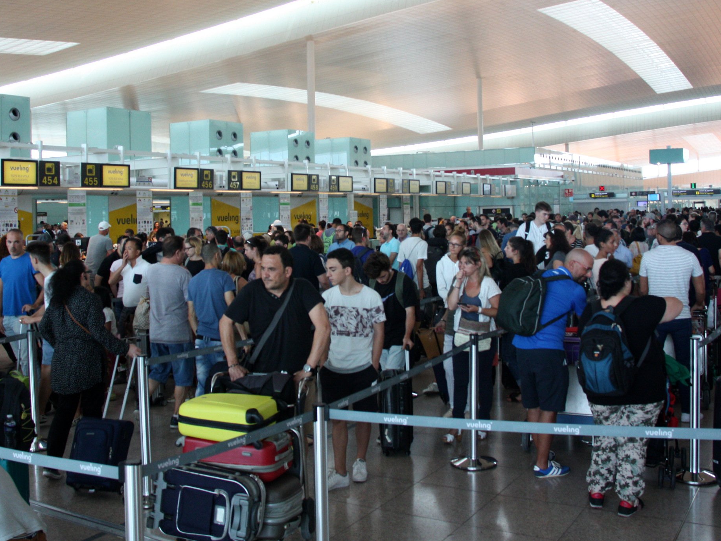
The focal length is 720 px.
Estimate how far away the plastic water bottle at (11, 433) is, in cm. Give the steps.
Endpoints: (10, 413), (11, 448)
Real span ≈ 20.9 cm
Span in pixels = √((11 − 10)² + (448 − 413)²) = 35 px
Distance from the camera = focal length × real span ÷ span in pixels = 720 × 20.9 ÷ 35 = 429.9 cm
